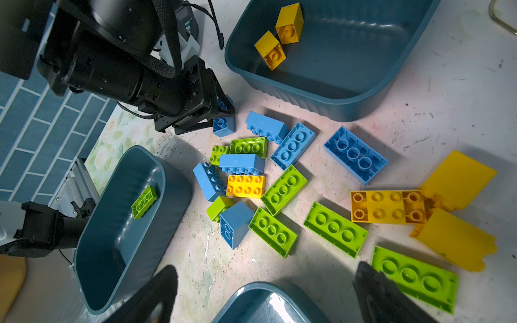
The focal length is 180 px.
**Question:** in the photo, does the yellow brick at (245, 185) have to go down or up to get to the green brick at (421, 279)?
**Answer:** down

**Question:** How does the blue tub at (336, 73) compare with the green brick at (421, 279) in distance from the camera? Answer farther or closer.
**Answer:** farther

**Question:** Is the green brick at (421, 279) to the right of the blue tub at (336, 73) or to the left of it, in the image?
**Answer:** right

**Question:** To bring the yellow brick at (245, 185) to the green brick at (421, 279), should the robot move it toward the left or the right side of the image?
**Answer:** right

